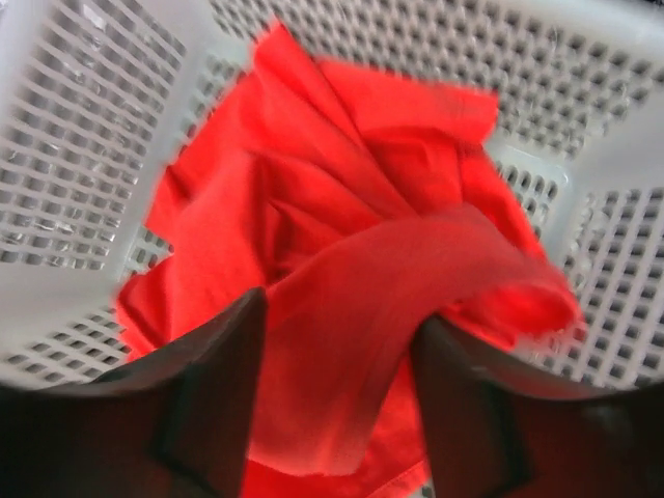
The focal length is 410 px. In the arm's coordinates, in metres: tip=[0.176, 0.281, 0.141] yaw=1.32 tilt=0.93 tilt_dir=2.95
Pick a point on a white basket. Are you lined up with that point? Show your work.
White basket: pixel (109, 82)
Going straight down, the gripper lands at: (333, 304)
Error right in the image ≈ -0.134 m
Error up in the image ≈ 0.125 m
Image right, in the arm's axes = (cos(yaw), sin(yaw)) = (cos(1.32), sin(1.32)) = (0.248, 0.969)
Image up, in the arm's axes = (-sin(yaw), cos(yaw)) = (-0.969, 0.248)
Move = error right × image right + error up × image up = -0.134 × (0.248, 0.969) + 0.125 × (-0.969, 0.248) = (-0.154, -0.099) m
Goal = tip + move = (0.176, 0.281) + (-0.154, -0.099) = (0.022, 0.182) m
Length of the move = √((-0.154)² + (-0.099)²) = 0.183 m
Lined up (within 0.02 m)? 0.183 ≥ 0.02, so no
